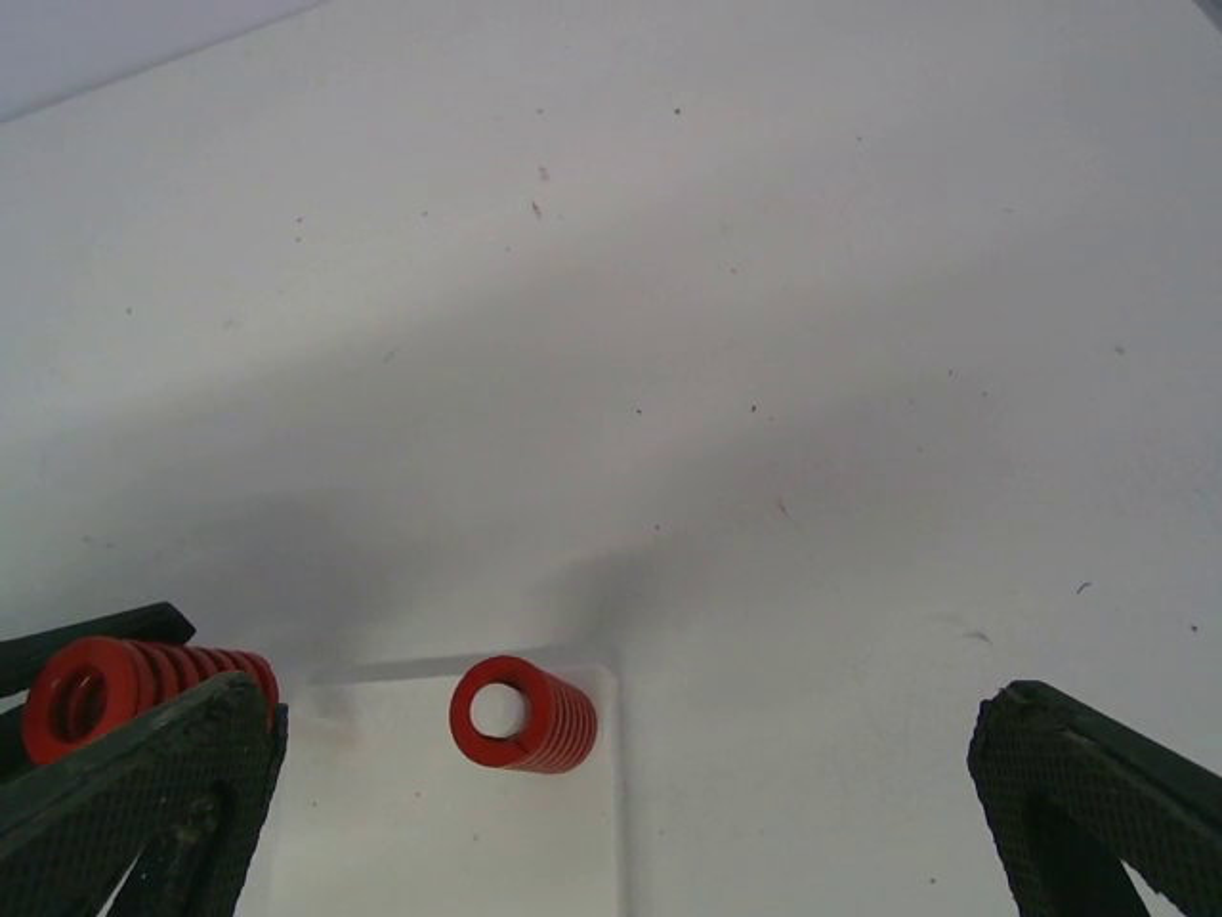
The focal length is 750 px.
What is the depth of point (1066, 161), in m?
0.32
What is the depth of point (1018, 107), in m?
0.33
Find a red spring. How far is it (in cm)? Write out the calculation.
Pixel: (554, 736)
Opposite edges: (517, 768), (530, 664)
Apparent span = sqrt((530 - 517)**2 + (768 - 664)**2) = 105 px
Real span ~ 2.8 cm
Distance = focal length * real span / apparent span = 750 * 2.8 / 105 = 20.0 cm
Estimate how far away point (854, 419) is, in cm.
29.0
